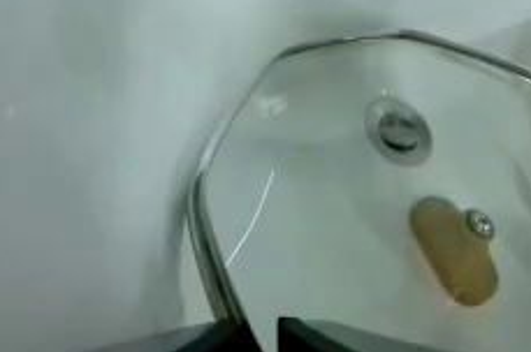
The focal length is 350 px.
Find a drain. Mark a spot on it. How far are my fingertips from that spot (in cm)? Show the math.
Where the fingertips would meet: at (276, 313), depth: about 11.0 cm
Drain: at (397, 130), depth: about 25.9 cm
Ahead = object depth - fingertip depth = 25.9 - 11.0 = 14.9 cm
Right of the fingertips: about 10.5 cm
Down from the fingertips: about -7.1 cm
Distance = sqrt(ahead^2 + right^2 + down^2) = sqrt(14.9^2 + 10.5^2 + (-7.1)^2) = 19.6 cm
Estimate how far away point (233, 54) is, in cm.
21.0
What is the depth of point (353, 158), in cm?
22.8
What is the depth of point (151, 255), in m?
0.124
